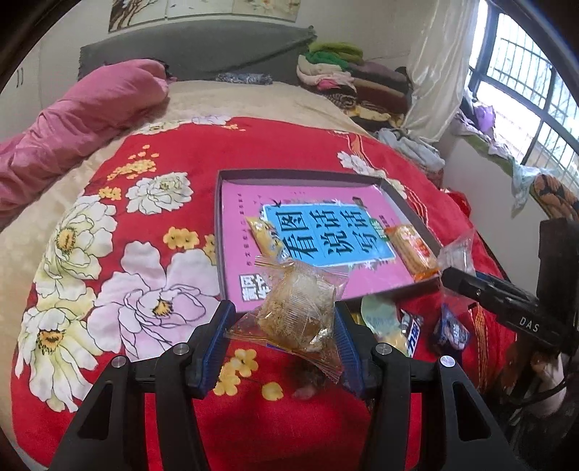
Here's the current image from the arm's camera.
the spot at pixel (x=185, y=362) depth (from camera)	6.9 cm
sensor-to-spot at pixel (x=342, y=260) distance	26.9 cm
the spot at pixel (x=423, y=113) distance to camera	126.4 cm
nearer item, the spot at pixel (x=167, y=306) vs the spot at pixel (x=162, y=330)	the spot at pixel (x=162, y=330)
